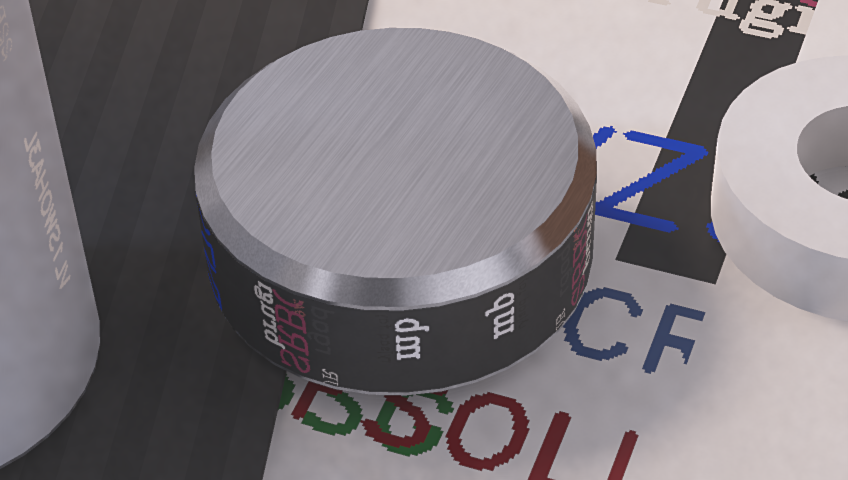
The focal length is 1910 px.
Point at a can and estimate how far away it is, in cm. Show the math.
Pixel: (397, 210)
Opposite edges: (198, 211), (594, 211)
Apparent size = 594 − 198 = 396 px
True size ≈ 8.2 cm
Depth = focal length × true size ÷ apparent size = 1910 × 8.2 ÷ 396 = 39.6 cm
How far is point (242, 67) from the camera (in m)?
0.474
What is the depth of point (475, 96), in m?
0.411
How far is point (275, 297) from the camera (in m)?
0.383
